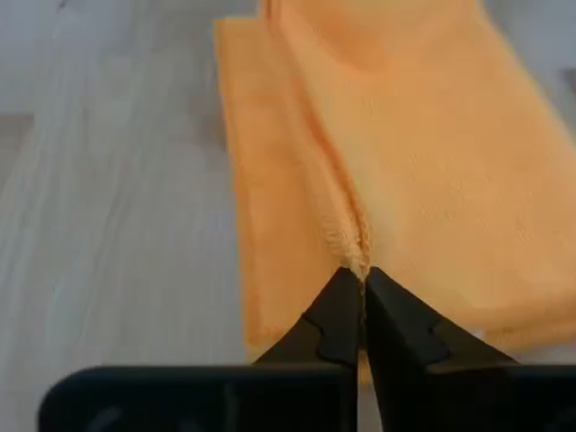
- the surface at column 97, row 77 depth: 21.1 centimetres
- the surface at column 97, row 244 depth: 15.9 centimetres
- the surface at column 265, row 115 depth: 18.5 centimetres
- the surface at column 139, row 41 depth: 22.7 centimetres
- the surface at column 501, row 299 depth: 12.0 centimetres
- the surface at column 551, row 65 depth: 21.5 centimetres
